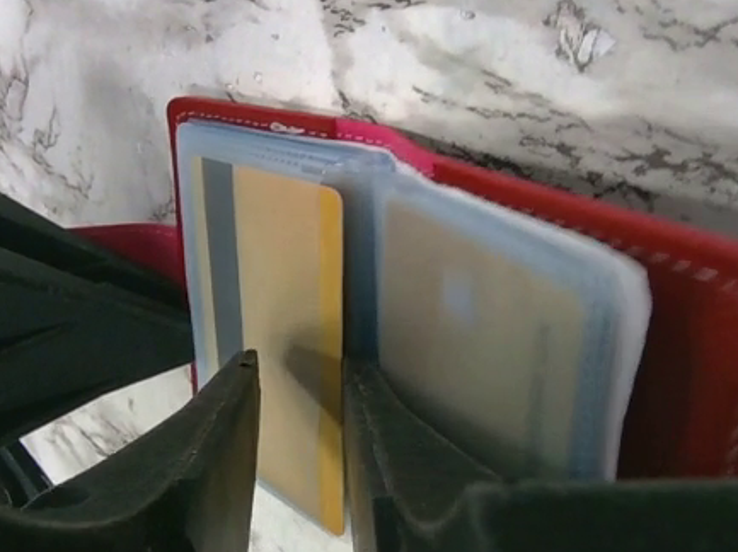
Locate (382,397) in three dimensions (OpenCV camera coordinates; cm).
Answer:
(0.2, 2.1, 11.4)

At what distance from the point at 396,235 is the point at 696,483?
91mm

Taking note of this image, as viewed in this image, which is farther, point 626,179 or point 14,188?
point 14,188

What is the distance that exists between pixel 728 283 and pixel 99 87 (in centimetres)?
19.2

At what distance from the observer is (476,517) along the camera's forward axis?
35mm

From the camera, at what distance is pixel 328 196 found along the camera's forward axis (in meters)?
0.129

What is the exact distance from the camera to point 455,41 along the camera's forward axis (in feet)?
0.398

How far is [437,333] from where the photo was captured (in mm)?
121

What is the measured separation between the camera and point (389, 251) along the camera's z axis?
126mm

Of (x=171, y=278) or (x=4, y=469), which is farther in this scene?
(x=4, y=469)

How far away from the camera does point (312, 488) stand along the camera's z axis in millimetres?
162

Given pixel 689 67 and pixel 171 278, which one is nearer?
pixel 689 67

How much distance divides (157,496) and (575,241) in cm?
6.6

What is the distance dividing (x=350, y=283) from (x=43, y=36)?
0.170 m

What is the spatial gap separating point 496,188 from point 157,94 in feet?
0.387

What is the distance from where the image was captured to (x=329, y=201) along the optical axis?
0.425 feet

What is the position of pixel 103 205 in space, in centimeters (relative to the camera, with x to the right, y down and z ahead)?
(-9.5, -2.5, 23.2)

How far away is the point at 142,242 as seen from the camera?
19.4cm

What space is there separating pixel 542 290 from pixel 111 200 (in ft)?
0.566

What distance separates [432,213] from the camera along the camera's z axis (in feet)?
0.376

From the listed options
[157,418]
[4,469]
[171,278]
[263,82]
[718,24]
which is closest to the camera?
[718,24]

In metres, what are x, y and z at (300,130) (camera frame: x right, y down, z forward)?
(-0.016, -0.033, 0.151)

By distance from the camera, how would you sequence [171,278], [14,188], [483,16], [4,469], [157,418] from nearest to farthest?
[483,16]
[171,278]
[157,418]
[14,188]
[4,469]
